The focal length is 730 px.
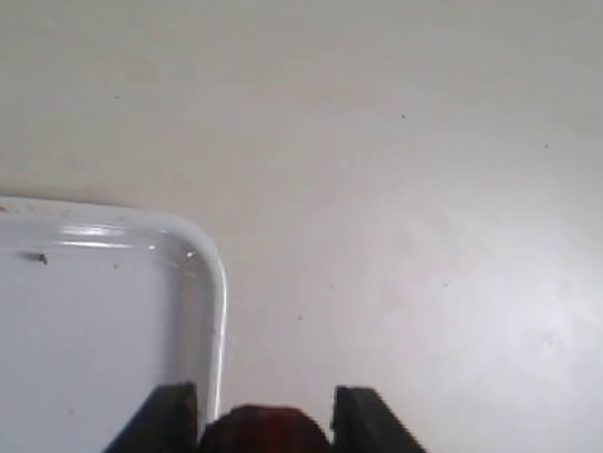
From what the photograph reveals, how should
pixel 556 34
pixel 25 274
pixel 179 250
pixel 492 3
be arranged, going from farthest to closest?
pixel 556 34, pixel 492 3, pixel 179 250, pixel 25 274

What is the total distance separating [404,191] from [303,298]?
75mm

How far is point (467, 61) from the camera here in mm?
371

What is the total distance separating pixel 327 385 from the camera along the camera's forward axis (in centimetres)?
32.1

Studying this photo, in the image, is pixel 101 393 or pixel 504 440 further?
pixel 504 440

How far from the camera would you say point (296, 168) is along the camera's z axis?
0.31 metres

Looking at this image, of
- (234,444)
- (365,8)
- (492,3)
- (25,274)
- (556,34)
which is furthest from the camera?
(556,34)

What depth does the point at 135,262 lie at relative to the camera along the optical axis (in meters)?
0.26

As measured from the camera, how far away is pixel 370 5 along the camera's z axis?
1.087 feet

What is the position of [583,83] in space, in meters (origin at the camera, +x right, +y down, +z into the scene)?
(0.159, -0.081, 0.428)

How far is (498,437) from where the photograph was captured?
1.285 feet

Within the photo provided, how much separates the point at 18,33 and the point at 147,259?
8.8 centimetres

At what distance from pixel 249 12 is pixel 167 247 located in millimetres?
101

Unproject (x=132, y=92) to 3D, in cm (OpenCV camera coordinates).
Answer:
(-6.2, -4.9, 26.3)

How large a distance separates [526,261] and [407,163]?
4.05 inches

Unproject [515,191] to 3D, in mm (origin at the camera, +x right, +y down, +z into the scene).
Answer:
(113, -18, 395)

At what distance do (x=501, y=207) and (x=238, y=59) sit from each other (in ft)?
0.56

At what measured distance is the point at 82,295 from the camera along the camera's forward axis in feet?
0.82

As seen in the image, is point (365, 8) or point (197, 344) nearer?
point (197, 344)

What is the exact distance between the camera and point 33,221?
23.5 centimetres

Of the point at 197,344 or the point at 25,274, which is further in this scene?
the point at 197,344

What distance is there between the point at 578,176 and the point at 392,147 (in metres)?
0.14

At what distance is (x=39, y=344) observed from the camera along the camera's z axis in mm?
242
